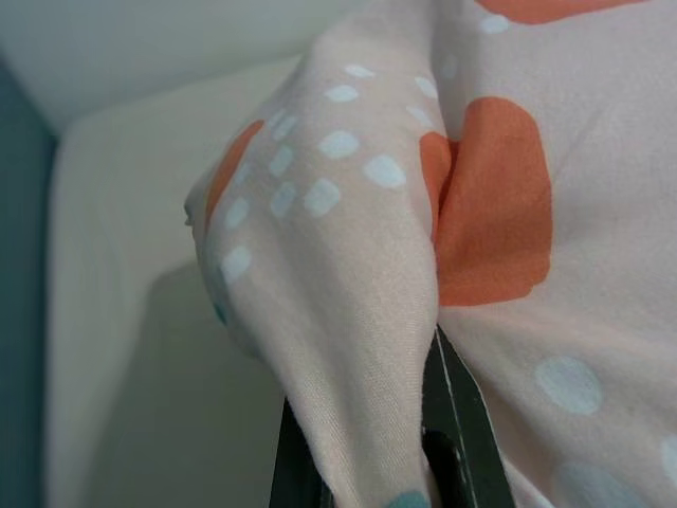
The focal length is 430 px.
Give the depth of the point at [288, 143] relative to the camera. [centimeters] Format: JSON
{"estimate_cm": 10.2}
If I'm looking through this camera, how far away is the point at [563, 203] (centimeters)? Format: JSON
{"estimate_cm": 9.6}
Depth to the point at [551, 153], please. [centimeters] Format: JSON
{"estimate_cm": 9.9}
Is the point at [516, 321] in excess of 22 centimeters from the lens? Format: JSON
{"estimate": false}
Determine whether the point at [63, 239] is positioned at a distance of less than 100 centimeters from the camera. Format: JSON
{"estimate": true}
